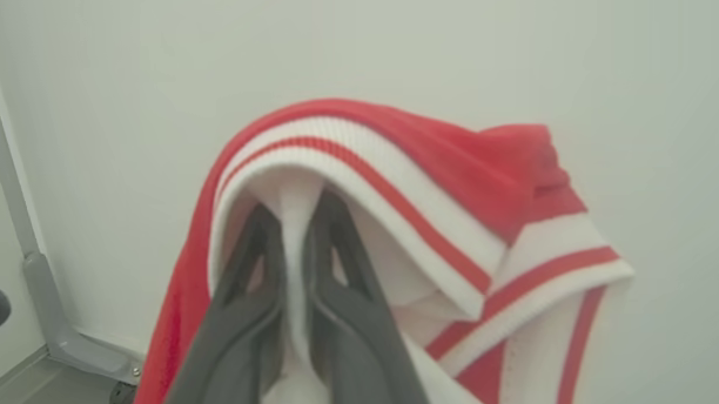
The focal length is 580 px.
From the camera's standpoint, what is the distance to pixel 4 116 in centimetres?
81.5

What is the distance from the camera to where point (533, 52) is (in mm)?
519

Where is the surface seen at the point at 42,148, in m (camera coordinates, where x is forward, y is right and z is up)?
(0.827, -0.485, 0.081)

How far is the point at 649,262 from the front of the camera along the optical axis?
561 mm

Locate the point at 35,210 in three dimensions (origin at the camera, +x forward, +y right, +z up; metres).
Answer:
(0.894, -0.533, -0.016)

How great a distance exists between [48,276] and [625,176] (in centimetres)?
85.3

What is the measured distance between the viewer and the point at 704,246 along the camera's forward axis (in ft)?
1.773

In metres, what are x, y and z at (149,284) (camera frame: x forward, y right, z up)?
(0.869, -0.326, -0.128)

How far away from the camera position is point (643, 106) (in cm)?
50.7

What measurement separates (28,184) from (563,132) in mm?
791

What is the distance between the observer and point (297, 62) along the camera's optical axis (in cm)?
61.0

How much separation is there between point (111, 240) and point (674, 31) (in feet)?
2.518

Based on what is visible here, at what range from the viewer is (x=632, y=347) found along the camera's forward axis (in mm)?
609

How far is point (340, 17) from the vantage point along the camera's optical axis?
57.0 cm

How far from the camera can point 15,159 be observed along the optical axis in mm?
850
